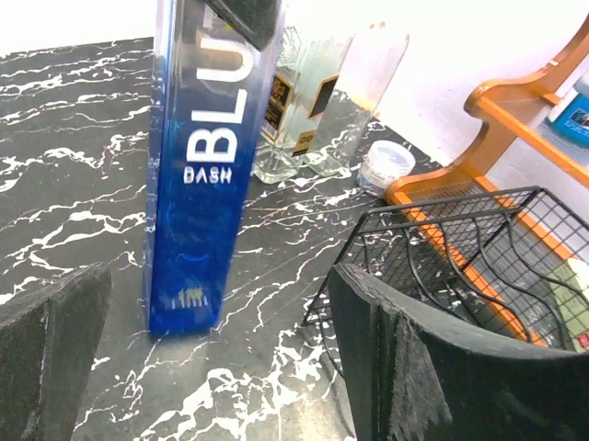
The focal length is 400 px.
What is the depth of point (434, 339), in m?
0.07
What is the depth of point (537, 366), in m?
0.05
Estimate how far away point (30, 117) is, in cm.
50.1
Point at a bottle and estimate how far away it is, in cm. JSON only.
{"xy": [380, 41], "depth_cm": 41.5}
